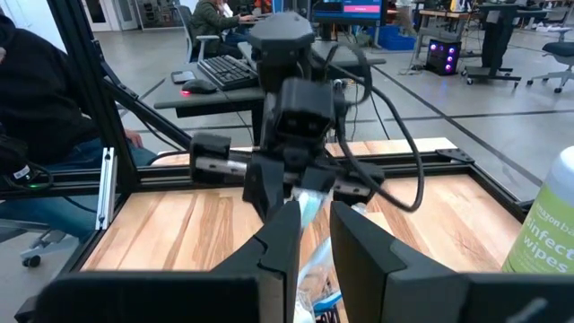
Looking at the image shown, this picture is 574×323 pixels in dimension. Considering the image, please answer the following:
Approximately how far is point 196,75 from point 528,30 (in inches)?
234.85

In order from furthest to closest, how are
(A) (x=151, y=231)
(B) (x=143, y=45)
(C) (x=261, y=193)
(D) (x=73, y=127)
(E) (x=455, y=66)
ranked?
(B) (x=143, y=45) > (E) (x=455, y=66) > (D) (x=73, y=127) > (A) (x=151, y=231) > (C) (x=261, y=193)

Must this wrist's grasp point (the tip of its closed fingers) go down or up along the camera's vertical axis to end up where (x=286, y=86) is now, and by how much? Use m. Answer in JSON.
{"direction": "up", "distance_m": 0.083}

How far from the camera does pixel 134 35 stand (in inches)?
212.18

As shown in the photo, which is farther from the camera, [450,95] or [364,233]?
[450,95]

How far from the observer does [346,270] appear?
84mm

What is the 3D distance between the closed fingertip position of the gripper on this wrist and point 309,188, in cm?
14.5

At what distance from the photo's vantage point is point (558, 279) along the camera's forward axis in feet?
0.11

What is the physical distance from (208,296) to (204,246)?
472mm

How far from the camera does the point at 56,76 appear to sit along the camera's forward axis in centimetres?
88.8

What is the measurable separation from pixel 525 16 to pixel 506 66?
0.81 metres

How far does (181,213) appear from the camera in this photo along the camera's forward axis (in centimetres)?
54.6

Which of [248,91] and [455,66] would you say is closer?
[248,91]

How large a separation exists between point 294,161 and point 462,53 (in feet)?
17.28

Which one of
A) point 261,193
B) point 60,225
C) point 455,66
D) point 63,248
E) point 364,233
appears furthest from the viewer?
point 455,66

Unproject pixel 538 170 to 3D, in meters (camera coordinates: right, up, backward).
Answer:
(1.912, -0.065, -2.186)

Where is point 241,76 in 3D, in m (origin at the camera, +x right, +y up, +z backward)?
(-0.157, 0.298, -1.011)

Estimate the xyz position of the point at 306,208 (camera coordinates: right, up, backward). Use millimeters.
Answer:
(15, -36, -227)

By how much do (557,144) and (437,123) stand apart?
97.6cm

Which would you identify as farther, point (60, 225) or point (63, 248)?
point (63, 248)

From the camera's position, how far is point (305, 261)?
0.44 meters

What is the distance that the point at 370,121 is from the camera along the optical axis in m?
3.00

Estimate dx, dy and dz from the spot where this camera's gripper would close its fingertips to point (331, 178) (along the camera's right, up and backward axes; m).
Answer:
(0.029, 0.005, -0.150)

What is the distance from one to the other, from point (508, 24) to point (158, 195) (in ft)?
15.36

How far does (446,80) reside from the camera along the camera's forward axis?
4250 millimetres

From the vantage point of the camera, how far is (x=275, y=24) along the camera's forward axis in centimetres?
28.6

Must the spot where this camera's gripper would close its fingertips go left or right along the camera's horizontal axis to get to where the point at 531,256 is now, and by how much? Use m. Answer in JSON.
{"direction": "right", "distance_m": 0.246}
